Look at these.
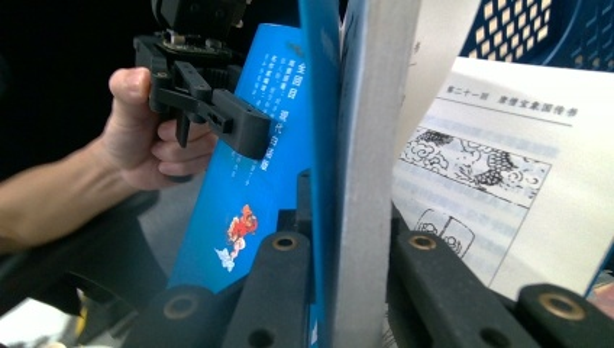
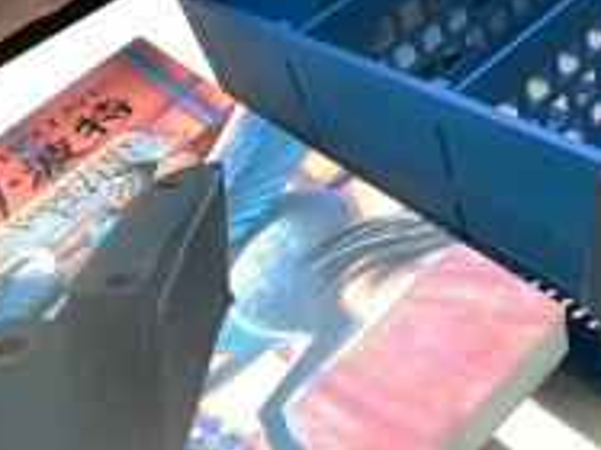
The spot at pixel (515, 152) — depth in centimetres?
17.9 cm
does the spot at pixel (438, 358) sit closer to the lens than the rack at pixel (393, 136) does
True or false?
True
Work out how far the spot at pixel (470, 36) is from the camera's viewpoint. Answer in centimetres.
32.4 cm
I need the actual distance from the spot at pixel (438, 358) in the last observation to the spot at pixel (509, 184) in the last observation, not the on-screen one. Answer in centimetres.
5.4 cm
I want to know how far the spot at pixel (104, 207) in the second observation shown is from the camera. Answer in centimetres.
26.1 cm
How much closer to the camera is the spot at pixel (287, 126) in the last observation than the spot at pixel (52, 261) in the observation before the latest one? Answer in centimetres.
4.8 cm
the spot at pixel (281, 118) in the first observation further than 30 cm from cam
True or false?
False
